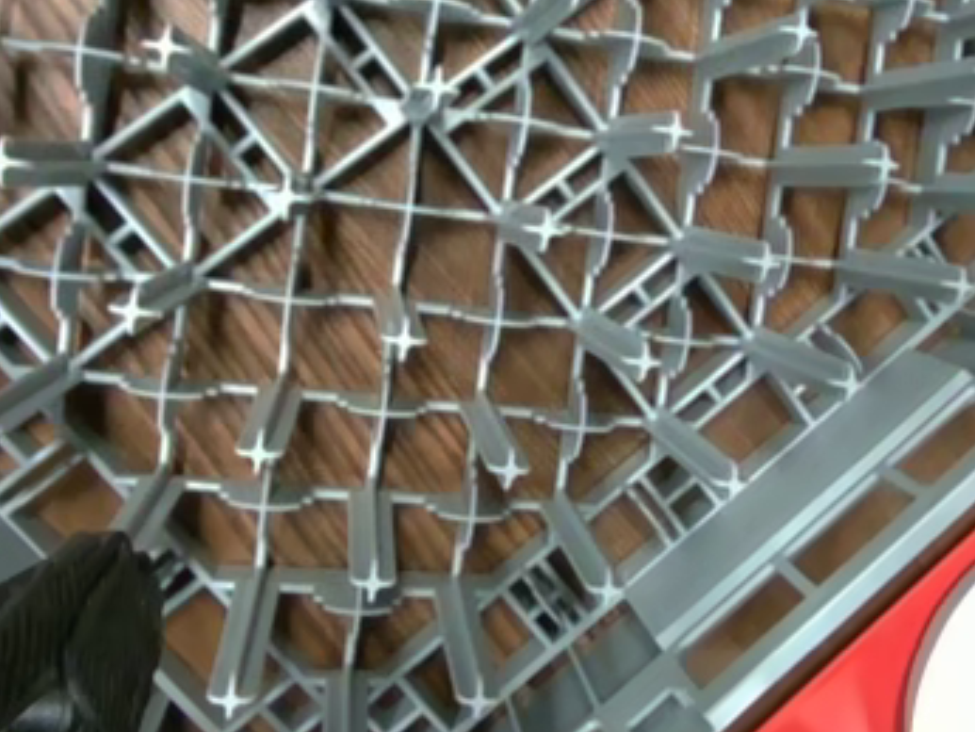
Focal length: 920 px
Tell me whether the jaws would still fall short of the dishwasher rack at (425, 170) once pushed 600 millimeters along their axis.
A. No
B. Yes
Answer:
A
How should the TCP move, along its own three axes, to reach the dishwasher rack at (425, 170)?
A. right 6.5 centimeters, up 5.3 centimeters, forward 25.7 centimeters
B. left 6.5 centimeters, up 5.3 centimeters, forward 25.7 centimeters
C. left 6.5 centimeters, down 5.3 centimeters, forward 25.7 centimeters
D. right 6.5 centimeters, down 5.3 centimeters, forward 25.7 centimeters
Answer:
C
